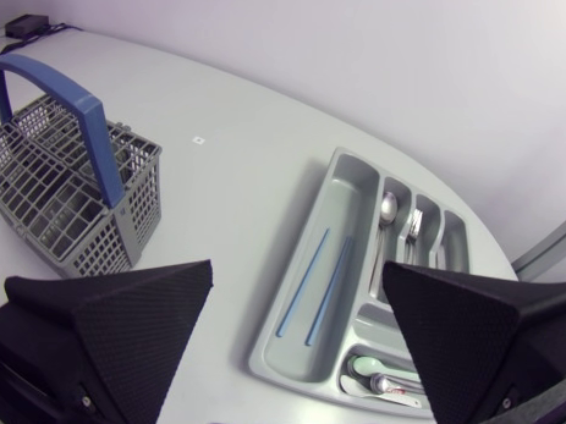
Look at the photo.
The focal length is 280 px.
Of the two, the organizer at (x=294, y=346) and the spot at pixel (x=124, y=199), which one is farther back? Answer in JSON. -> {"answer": "organizer at (x=294, y=346)"}
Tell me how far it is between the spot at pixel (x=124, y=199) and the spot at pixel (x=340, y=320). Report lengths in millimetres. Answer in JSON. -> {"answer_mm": 255}
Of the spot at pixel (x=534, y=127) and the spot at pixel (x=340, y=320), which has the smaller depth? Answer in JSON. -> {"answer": "spot at pixel (x=340, y=320)"}
